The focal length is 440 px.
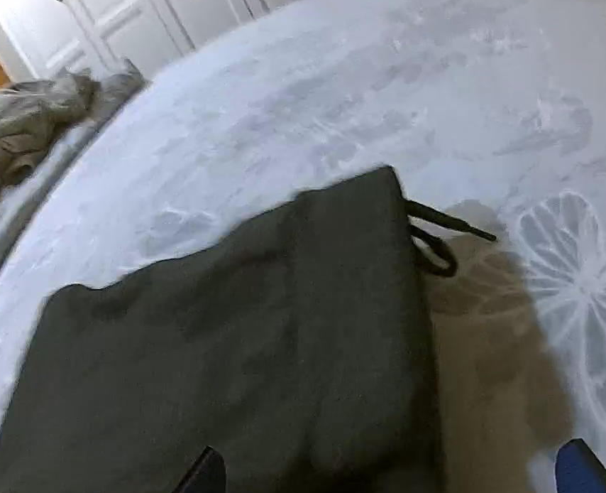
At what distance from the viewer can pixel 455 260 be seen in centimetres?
19.5

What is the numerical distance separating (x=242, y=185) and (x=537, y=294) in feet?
0.869

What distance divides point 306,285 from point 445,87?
0.261m

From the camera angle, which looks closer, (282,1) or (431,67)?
(431,67)

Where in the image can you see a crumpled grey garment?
(20, 130)

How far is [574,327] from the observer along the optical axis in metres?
0.142

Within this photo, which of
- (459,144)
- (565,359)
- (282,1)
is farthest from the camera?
(282,1)

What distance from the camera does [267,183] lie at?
34.7cm

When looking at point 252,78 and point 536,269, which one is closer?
point 536,269

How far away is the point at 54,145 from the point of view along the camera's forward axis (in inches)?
42.55

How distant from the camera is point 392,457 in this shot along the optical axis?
0.359ft

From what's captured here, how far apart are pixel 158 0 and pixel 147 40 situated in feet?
0.726

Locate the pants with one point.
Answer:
[247, 386]

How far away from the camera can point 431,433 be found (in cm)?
11.1

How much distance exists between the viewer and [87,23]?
187.1 cm

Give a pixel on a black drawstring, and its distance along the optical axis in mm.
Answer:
(436, 241), 206 mm

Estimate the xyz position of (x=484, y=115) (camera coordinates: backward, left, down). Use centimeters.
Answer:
(-28.2, -12.3, -9.8)

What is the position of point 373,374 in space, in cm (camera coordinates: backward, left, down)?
(-12.4, -2.1, 3.8)

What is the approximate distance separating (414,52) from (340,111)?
13.4cm

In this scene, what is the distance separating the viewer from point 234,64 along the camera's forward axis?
2.707 feet
